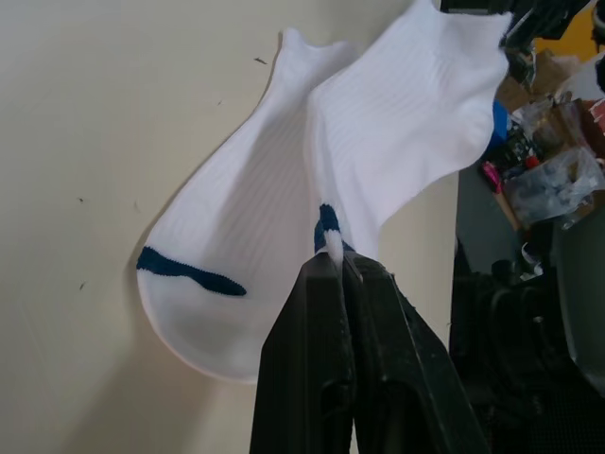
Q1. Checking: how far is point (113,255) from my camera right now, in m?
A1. Maybe 0.122 m.

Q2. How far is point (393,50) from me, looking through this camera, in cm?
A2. 18.6 cm, roughly.

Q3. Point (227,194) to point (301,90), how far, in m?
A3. It comes to 0.090 m.

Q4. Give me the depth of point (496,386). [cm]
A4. The camera is 25.1 cm from point (496,386).

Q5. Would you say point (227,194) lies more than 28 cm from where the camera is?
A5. no

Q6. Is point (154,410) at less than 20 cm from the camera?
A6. yes

